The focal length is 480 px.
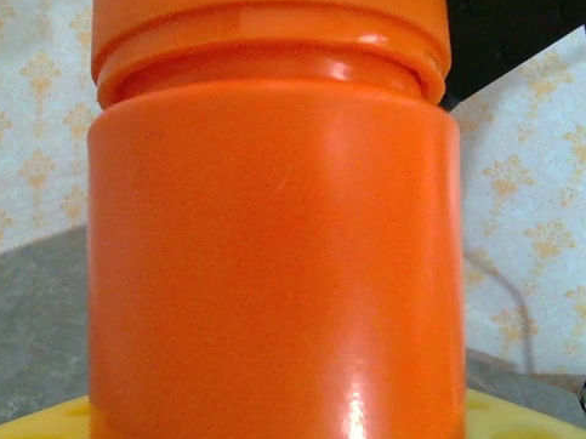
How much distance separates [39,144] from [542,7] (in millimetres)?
633

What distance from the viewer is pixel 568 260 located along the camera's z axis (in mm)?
598

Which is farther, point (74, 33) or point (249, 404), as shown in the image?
point (74, 33)

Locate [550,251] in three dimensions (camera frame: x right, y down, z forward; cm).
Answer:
(32.1, 4.0, 60.2)

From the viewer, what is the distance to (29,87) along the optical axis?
570mm

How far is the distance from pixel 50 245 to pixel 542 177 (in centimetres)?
64.2

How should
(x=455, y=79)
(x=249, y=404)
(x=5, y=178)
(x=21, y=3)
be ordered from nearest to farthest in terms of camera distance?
(x=249, y=404)
(x=455, y=79)
(x=21, y=3)
(x=5, y=178)

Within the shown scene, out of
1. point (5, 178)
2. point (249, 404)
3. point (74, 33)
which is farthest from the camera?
point (74, 33)

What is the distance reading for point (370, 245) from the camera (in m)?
0.052

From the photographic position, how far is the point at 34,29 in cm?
55.6

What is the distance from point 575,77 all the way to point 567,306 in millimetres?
280

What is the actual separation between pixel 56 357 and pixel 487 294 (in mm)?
518

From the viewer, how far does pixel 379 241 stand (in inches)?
2.05

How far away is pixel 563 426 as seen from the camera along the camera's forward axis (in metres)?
0.067

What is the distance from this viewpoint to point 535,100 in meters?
0.568

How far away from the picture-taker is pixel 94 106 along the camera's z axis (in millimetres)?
687

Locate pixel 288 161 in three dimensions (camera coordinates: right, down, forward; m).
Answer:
(-0.001, -0.006, 0.049)

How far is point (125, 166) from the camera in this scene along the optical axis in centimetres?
5.2

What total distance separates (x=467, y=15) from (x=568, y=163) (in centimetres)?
53.3

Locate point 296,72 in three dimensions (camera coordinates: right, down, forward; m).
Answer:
(0.000, -0.016, 0.054)

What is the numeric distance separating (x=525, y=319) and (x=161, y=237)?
2.208 ft

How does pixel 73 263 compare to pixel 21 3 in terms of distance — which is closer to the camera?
pixel 21 3
